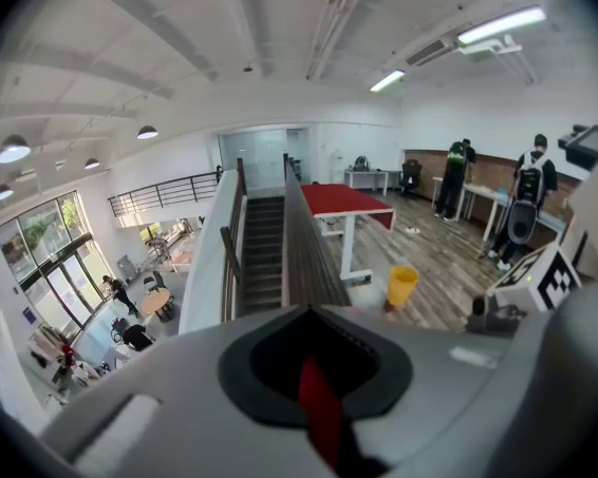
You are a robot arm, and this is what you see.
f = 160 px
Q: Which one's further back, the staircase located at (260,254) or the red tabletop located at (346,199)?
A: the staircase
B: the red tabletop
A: A
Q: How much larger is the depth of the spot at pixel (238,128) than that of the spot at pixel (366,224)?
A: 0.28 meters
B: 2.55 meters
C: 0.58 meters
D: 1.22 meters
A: D
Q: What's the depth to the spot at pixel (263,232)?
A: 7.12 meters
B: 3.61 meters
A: B
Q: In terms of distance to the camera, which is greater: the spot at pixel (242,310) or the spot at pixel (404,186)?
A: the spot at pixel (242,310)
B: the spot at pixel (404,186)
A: B
